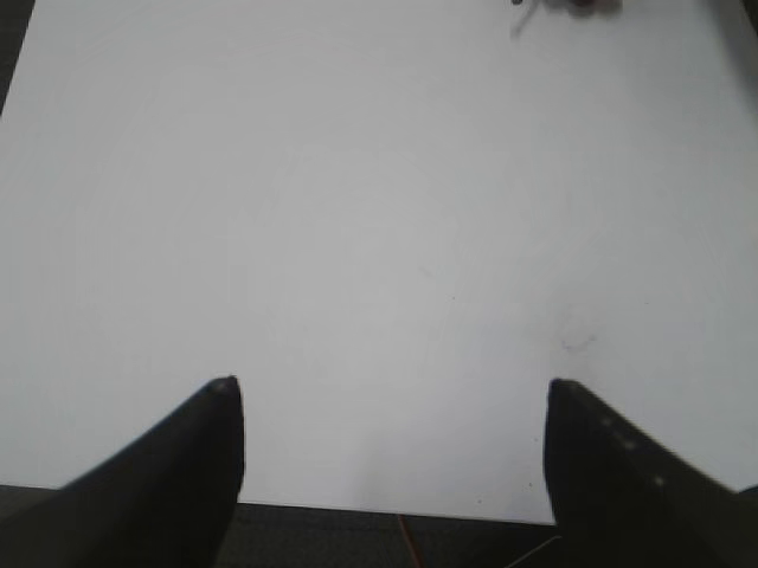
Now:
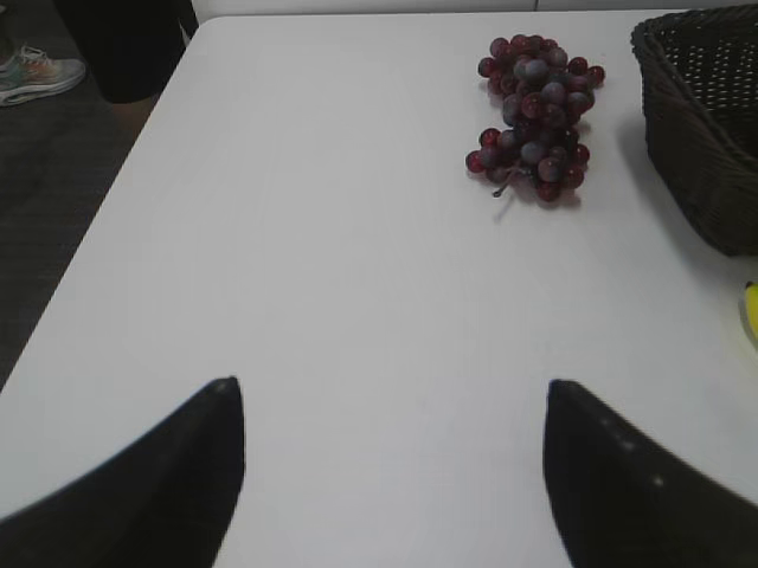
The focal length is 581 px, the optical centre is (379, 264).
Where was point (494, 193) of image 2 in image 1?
[514, 1]
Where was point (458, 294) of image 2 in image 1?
[466, 137]
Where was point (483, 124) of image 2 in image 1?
out of view
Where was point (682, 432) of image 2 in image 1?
[717, 294]
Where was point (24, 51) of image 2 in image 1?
out of view
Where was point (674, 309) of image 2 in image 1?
[724, 146]
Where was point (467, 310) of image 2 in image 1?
[476, 158]
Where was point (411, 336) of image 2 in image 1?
[411, 193]
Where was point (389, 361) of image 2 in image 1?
[385, 224]
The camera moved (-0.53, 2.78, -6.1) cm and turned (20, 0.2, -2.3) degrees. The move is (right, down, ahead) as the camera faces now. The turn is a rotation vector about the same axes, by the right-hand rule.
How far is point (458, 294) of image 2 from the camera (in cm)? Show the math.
In image 1: (466, 137)
Lens distortion: small
Corrected for the turn = (466, 137) rotated by (-20, -0.2, 2.3) degrees = (464, 346)
Disparity in y = 346 − 294 = 52 px
Pixels from centre = 346 − 264 = 82 px
Depth = (focal length × move down − pixels from centre × move ahead) ÷ disparity = (581 × 2.78 − 82 × (-6.1)) ÷ 52 = (1615.18 − (-500.2)) ÷ 52 = 2115.38 ÷ 52 = 40.7 cm
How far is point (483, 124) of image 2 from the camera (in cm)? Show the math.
In image 1: out of view, so can't triangulate
Estimated depth ≈ 52.3 cm
